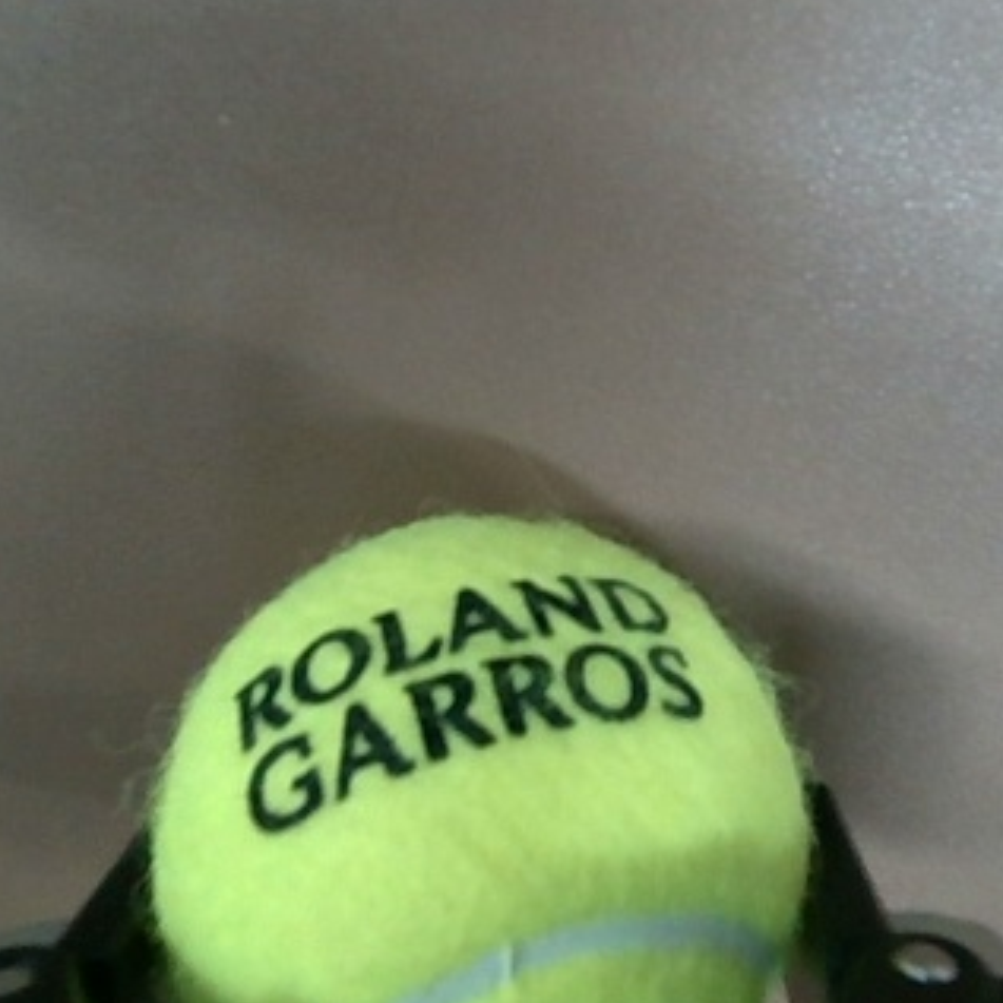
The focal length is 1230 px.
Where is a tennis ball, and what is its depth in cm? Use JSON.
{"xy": [485, 833], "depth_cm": 11.0}
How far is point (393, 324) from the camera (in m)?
0.150
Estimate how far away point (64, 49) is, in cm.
14.3
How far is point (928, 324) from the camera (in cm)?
14.9
